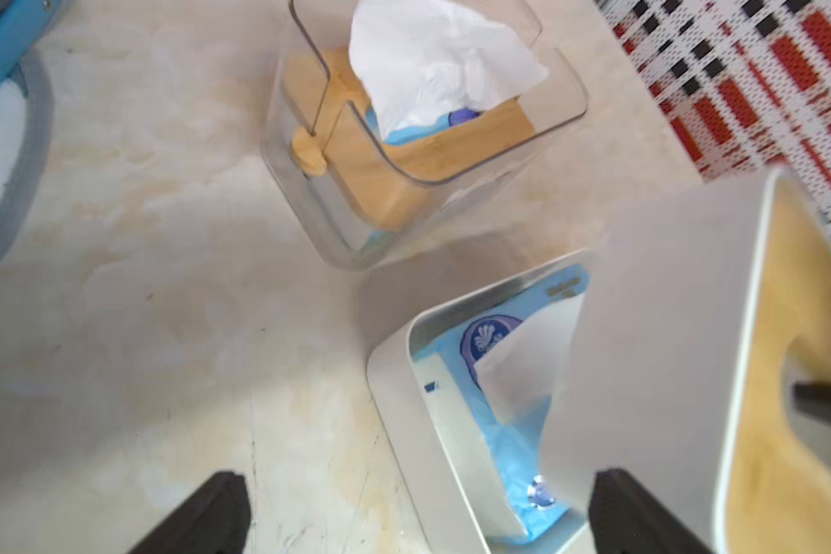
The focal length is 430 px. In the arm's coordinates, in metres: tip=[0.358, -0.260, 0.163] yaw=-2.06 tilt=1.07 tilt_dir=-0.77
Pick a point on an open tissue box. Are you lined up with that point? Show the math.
Open tissue box: at (412, 424)
Going straight down, the gripper lands at: (277, 513)
Error right in the image: about 0.054 m
Error up in the image: about 0.038 m
Image right, in the arm's axes = (cos(yaw), sin(yaw)) = (cos(-2.06), sin(-2.06)) = (-0.470, -0.883)
Image up, in the arm's axes = (-sin(yaw), cos(yaw)) = (0.883, -0.470)
Move = error right * image right + error up * image up = 0.054 * (-0.470, -0.883) + 0.038 * (0.883, -0.470) = (0.008, -0.066) m
Goal = tip + move = (0.358, -0.260) + (0.008, -0.066) = (0.366, -0.326) m
Length of the move = sqrt(0.008^2 + (-0.066)^2) = 0.066 m
Lined up (within 0.02 m)? 0.066 >= 0.02, so no
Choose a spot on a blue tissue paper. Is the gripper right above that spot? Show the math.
Blue tissue paper: at (520, 459)
Going straight down, the gripper lands at: (277, 513)
Error right in the image: about 0.101 m
Error up in the image: about 0.022 m
Image right, in the arm's axes = (cos(yaw), sin(yaw)) = (cos(-2.06), sin(-2.06)) = (-0.470, -0.883)
Image up, in the arm's axes = (-sin(yaw), cos(yaw)) = (0.883, -0.470)
Move = error right * image right + error up * image up = 0.101 * (-0.470, -0.883) + 0.022 * (0.883, -0.470) = (-0.028, -0.100) m
Goal = tip + move = (0.358, -0.260) + (-0.028, -0.100) = (0.330, -0.360) m
Length of the move = sqrt((-0.028)^2 + (-0.100)^2) = 0.104 m
Lined up (within 0.02 m)? 0.104 >= 0.02, so no
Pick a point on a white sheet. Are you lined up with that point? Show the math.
White sheet: at (433, 54)
Going straight down, the gripper lands at: (277, 513)
Error right in the image: about 0.037 m
Error up in the image: about 0.228 m
Image right, in the arm's axes = (cos(yaw), sin(yaw)) = (cos(-2.06), sin(-2.06)) = (-0.470, -0.883)
Image up, in the arm's axes = (-sin(yaw), cos(yaw)) = (0.883, -0.470)
Move = error right * image right + error up * image up = 0.037 * (-0.470, -0.883) + 0.228 * (0.883, -0.470) = (0.184, -0.140) m
Goal = tip + move = (0.358, -0.260) + (0.184, -0.140) = (0.542, -0.400) m
Length of the move = sqrt(0.184^2 + (-0.140)^2) = 0.231 m
Lined up (within 0.02 m)? 0.231 >= 0.02, so no
